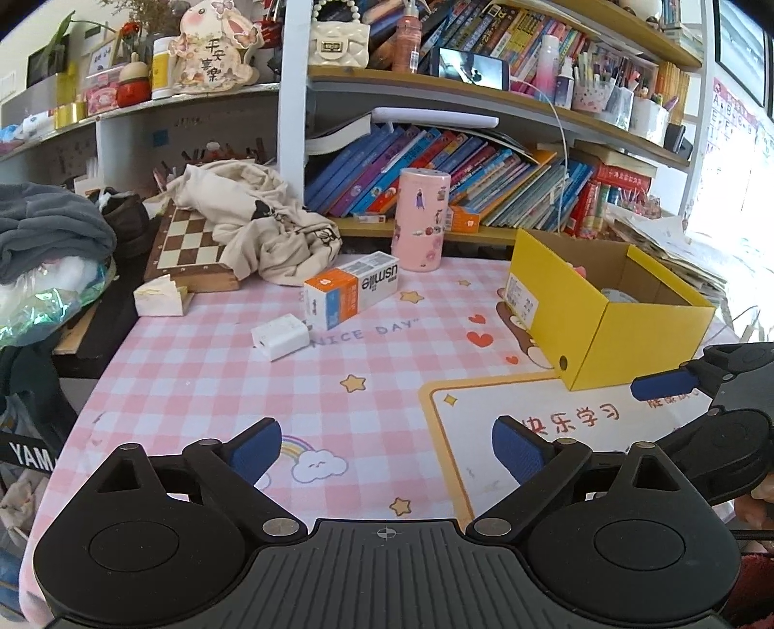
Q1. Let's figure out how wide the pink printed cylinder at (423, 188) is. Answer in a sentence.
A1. The pink printed cylinder at (423, 188) is approximately 8.1 cm in width.

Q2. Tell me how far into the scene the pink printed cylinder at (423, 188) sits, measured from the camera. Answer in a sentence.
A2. The camera sees the pink printed cylinder at (423, 188) at a depth of 52.1 cm.

